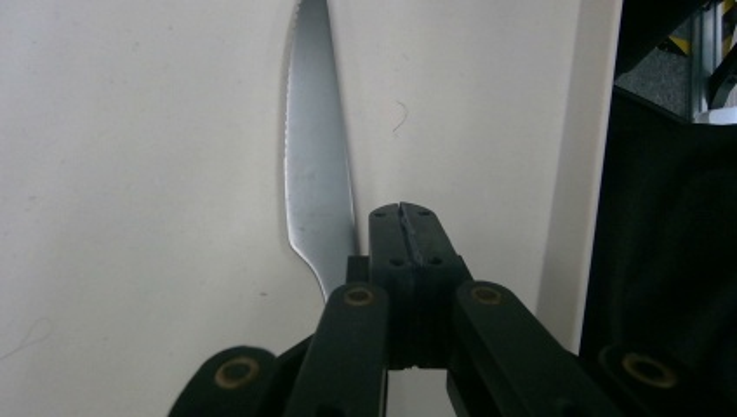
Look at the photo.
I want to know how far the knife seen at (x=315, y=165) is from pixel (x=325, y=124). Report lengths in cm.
Somewhere around 1.5cm.
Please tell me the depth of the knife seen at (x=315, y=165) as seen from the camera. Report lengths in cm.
I'd say 12.5cm.
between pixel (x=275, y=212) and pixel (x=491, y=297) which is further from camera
Pixel (x=275, y=212) is farther.
